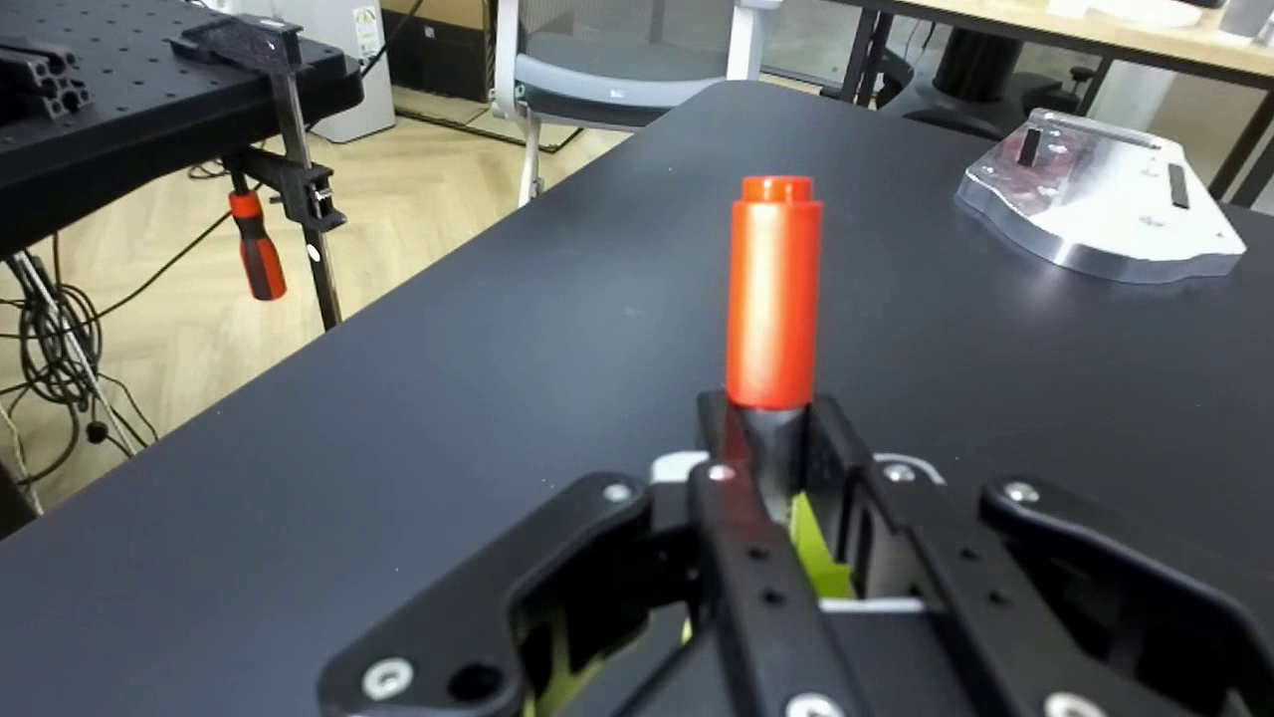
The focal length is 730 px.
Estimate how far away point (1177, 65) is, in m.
1.345
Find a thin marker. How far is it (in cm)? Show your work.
Pixel: (775, 303)
Endpoints: (726, 346), (815, 350)
Apparent span = √((815 − 726)² + (350 − 346)²) = 89 px
Physical span ≈ 1.9 cm
Depth = focal length × physical span ÷ apparent span = 730 × 1.9 ÷ 89 = 15.6 cm
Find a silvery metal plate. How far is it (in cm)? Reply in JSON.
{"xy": [1110, 200], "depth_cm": 54.5}
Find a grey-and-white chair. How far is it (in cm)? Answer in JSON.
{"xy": [626, 79], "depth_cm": 138.1}
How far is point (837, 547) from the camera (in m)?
0.145
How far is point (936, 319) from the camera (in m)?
0.424
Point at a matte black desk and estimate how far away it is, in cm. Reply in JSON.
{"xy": [478, 399], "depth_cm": 33.5}
